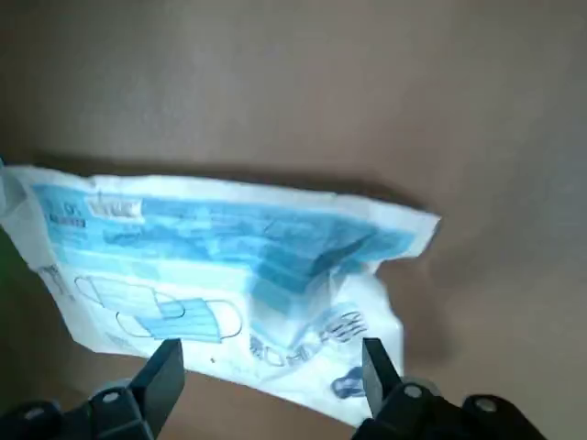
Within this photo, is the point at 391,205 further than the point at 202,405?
No

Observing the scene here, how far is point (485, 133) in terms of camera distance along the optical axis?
137 millimetres

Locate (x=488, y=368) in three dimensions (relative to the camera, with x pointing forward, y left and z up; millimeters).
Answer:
(193, -106, -81)

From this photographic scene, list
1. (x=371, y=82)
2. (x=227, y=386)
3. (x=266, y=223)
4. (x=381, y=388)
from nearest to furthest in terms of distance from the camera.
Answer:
(x=381, y=388)
(x=371, y=82)
(x=266, y=223)
(x=227, y=386)

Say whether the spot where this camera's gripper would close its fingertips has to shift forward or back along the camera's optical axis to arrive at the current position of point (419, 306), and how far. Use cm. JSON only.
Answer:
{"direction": "forward", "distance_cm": 2.7}

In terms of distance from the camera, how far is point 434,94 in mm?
134

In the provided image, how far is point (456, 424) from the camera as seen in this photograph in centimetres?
9.3

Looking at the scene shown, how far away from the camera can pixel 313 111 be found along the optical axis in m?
0.147

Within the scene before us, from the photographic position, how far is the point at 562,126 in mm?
130

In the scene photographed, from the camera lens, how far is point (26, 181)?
0.575 ft

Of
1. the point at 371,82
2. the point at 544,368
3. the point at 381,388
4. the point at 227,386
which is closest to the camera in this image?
the point at 381,388

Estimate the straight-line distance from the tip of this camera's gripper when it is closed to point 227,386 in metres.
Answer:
0.120

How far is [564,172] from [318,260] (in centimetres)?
10.4

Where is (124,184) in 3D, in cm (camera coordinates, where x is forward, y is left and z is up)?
(16.6, 8.0, 1.7)

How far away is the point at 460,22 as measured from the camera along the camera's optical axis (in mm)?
122

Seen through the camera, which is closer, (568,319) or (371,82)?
(371,82)

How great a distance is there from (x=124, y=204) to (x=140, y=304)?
6.3 cm

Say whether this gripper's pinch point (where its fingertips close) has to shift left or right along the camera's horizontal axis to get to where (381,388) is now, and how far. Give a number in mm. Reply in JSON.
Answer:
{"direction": "right", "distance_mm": 35}

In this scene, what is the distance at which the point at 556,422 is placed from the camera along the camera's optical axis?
201mm

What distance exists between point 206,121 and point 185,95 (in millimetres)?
14

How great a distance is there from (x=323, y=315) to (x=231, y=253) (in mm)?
53

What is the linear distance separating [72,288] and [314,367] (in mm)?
146

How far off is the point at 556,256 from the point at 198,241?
0.530 ft

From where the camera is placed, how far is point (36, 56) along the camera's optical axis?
0.161 meters

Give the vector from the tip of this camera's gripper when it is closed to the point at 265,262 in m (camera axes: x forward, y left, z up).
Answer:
(0.011, 0.005, 0.035)

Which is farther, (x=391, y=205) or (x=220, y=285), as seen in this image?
(x=220, y=285)

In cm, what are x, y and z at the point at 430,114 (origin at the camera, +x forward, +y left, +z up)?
(13.8, -5.3, 4.2)
